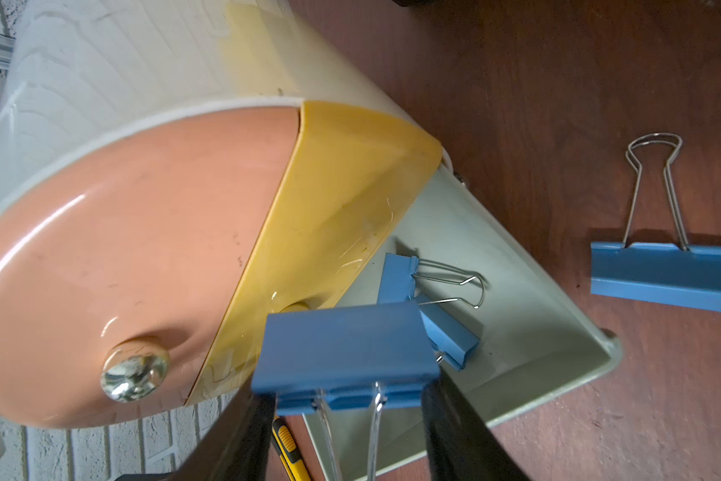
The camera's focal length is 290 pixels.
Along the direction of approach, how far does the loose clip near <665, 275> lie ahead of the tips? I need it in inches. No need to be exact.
roughly 2 inches
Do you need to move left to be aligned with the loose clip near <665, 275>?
nope
